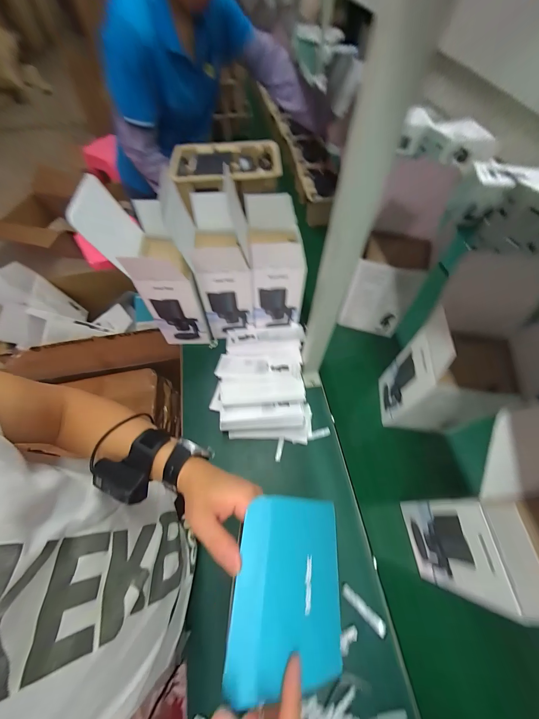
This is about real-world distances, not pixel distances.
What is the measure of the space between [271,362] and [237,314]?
146mm

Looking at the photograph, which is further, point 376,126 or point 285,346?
point 285,346

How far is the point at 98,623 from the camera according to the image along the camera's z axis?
0.807 feet

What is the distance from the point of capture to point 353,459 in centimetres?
78.5

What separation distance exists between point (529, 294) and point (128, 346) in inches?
44.28

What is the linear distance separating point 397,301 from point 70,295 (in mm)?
1330

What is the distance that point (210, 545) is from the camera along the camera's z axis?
9.93 inches

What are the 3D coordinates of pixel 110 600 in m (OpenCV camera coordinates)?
(-0.157, 0.239, 0.264)

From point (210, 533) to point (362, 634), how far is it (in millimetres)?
407

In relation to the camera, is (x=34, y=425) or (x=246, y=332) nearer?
(x=34, y=425)

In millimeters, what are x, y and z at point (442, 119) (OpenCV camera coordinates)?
(723, -1006, 1117)

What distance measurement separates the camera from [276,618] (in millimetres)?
249

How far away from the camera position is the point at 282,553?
272 mm

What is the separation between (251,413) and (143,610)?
0.339m

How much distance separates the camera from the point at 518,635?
76.1 cm

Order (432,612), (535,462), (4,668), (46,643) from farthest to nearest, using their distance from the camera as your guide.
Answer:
(432,612)
(535,462)
(46,643)
(4,668)

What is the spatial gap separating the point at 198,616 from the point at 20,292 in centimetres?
117.7

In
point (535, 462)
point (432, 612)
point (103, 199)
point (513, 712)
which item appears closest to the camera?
point (535, 462)

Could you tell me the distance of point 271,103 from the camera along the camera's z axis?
112.4 cm

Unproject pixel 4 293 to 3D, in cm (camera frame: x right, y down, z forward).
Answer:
(-94.9, -23.5, 95.7)

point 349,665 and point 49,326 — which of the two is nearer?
point 349,665

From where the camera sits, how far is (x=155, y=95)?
0.866 m

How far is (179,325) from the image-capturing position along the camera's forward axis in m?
0.660
